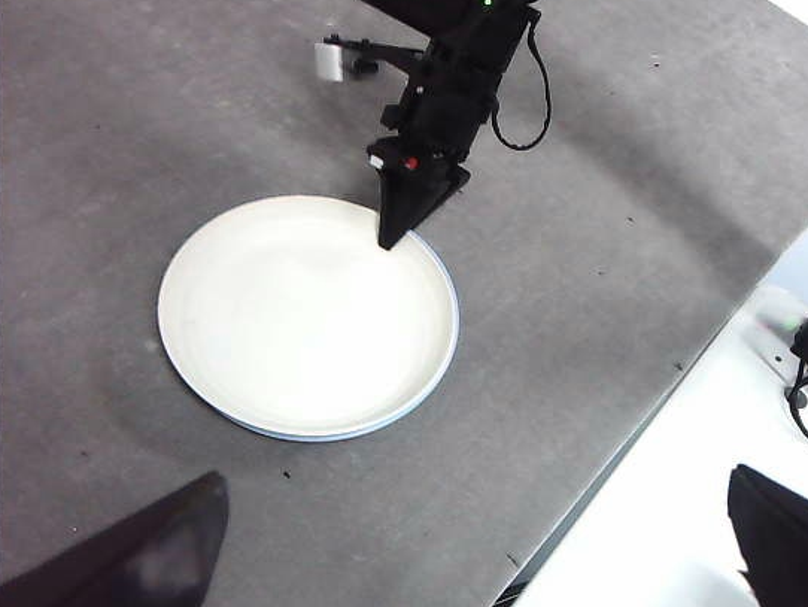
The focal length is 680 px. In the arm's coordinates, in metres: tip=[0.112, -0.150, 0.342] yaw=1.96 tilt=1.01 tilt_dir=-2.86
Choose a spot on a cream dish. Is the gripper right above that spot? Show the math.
Cream dish: at (298, 316)
Where the gripper would land: below the image
Offset right in the image ≈ -0.090 m
Offset up in the image ≈ 0.263 m
Image right, in the arm's axes = (cos(yaw), sin(yaw)) = (cos(1.96), sin(1.96)) = (-0.379, 0.925)
Image up, in the arm's axes = (-sin(yaw), cos(yaw)) = (-0.925, -0.379)
Move = offset right × image right + offset up × image up = -0.090 × (-0.379, 0.925) + 0.263 × (-0.925, -0.379) = (-0.209, -0.183) m
Target = tip + move = (0.112, -0.150) + (-0.209, -0.183) = (-0.097, -0.333) m
Length of the move = √((-0.209)² + (-0.183)²) = 0.278 m
Lined up (within 0.02 m)? 0.278 ≥ 0.02, so no
